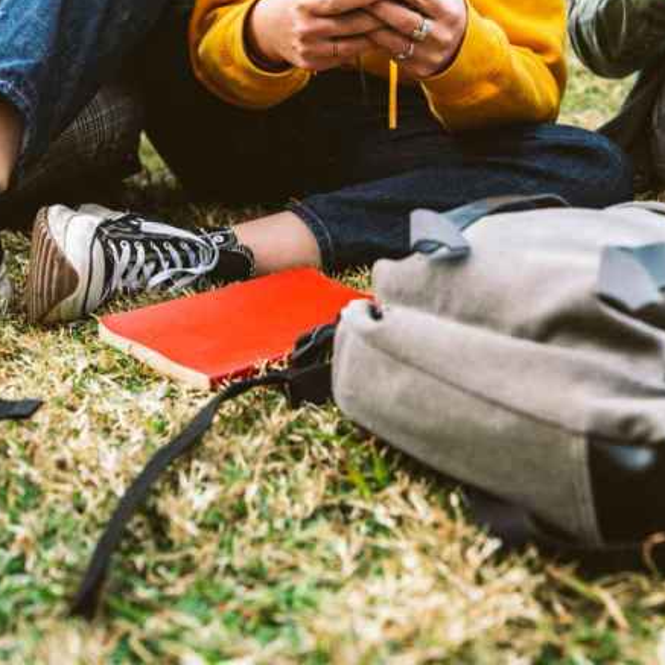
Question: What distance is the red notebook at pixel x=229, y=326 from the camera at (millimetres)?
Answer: 1277 mm

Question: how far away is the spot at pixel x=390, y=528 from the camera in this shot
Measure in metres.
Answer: 0.987 m

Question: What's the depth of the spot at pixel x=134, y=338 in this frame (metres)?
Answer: 1.252 m

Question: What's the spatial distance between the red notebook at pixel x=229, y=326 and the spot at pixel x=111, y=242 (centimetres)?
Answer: 16.9 cm

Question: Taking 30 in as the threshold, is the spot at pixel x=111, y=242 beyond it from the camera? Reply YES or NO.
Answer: YES

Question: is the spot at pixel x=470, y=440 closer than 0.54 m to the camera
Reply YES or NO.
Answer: NO

